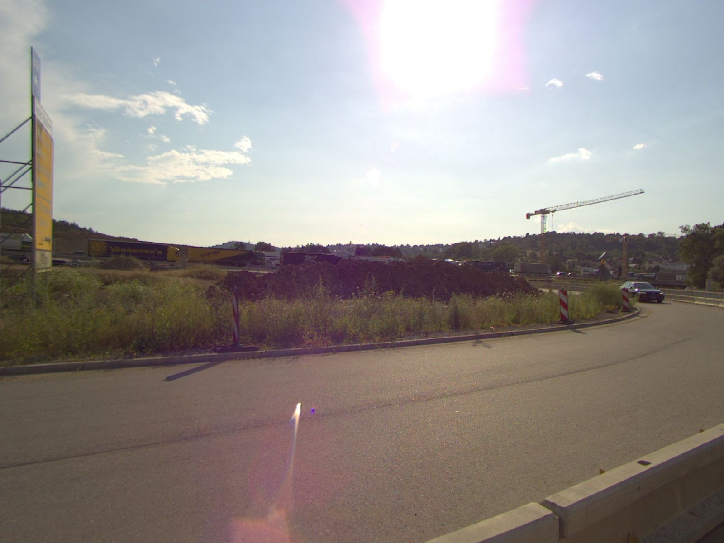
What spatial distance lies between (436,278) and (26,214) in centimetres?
2212

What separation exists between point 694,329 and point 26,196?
18279 mm

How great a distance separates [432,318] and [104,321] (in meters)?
8.66

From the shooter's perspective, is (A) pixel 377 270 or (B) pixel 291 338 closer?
(B) pixel 291 338

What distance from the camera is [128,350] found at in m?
7.75

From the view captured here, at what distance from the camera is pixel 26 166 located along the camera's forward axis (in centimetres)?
862

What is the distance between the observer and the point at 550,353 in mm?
9466

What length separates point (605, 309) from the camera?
22530 mm

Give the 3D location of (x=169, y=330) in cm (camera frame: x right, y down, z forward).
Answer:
(-394, 116, 901)

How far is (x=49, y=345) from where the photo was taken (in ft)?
26.8

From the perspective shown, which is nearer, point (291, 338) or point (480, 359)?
point (480, 359)

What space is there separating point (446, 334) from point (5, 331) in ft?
31.7

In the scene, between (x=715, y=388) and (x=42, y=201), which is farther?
(x=42, y=201)

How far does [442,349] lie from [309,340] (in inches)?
115

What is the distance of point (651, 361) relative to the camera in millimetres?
8723

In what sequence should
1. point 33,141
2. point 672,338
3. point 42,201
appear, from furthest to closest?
point 672,338, point 42,201, point 33,141

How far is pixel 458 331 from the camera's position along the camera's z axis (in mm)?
12245

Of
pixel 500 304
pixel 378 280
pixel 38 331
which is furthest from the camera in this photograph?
pixel 378 280

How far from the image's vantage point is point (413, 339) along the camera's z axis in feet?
35.8

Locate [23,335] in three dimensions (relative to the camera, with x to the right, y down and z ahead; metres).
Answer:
(-6.04, 1.09, 7.76)

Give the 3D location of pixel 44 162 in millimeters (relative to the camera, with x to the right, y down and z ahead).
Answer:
(-7285, -2411, 10025)

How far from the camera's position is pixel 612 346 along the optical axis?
35.1 ft

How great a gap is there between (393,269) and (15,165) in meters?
19.3
